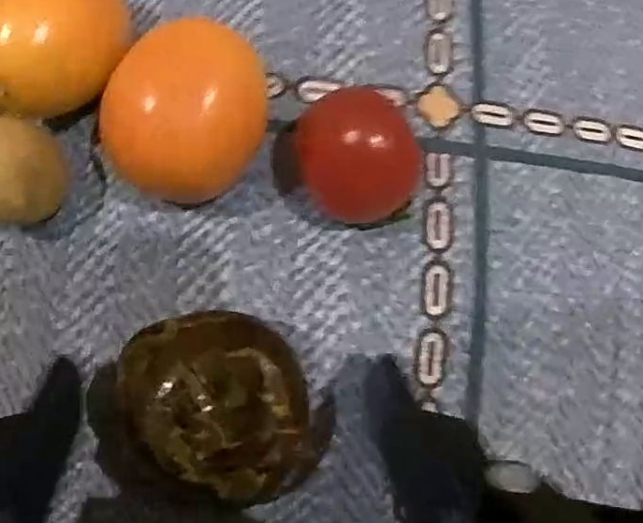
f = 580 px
Operator: distance from camera to the dark brown wrinkled fruit at <212, 410>, in millimeters? Number only.
Robot: 105
Operator: how far away is point <633, 493> from the camera in this shot
[millimeters] Number only.
Robot: 131
Operator: Guess how far point <363, 302> is from the lens. [millimeters] Number only.
Robot: 135
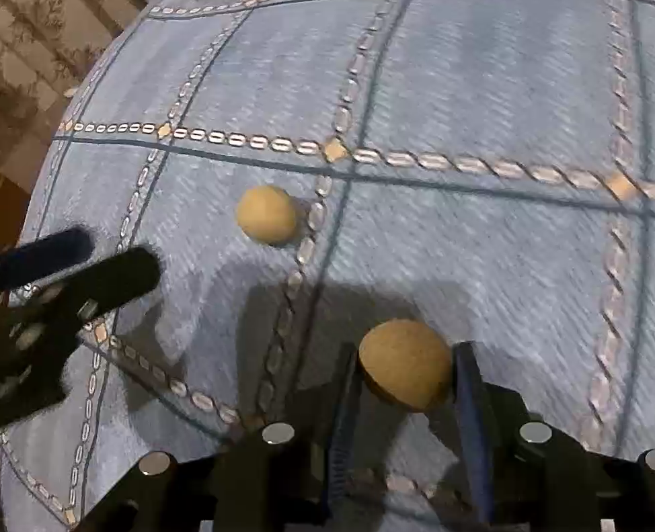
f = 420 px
Operator: distance from camera to the round tan fruit at <406, 362>, in millimeters? Number only.
Robot: 108
Operator: how far away is the blue checked tablecloth at <509, 82> from the camera in this shot
[millimeters] Number only.
Robot: 159
Operator: Guess how far point <321, 49> is from the lens. [millimeters] Number only.
Robot: 212
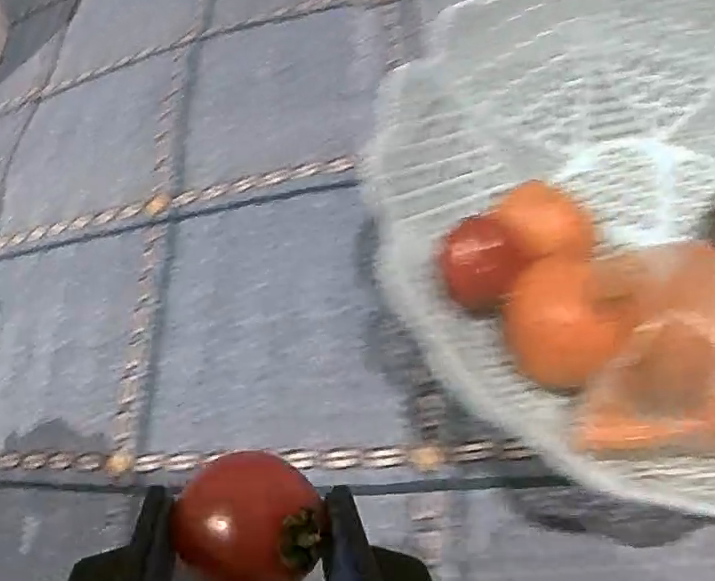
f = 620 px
Operator: distance from camera to the small red tomato-like fruit at <246, 535>, in millimeters? Number only.
Robot: 100
Operator: how far away is the pale lattice plastic fruit basket at <641, 98> from the camera in this shot
[millimeters] Number only.
Robot: 244
Operator: Guess how far point <345, 144> is from the lens. [millimeters] Number only.
Robot: 279
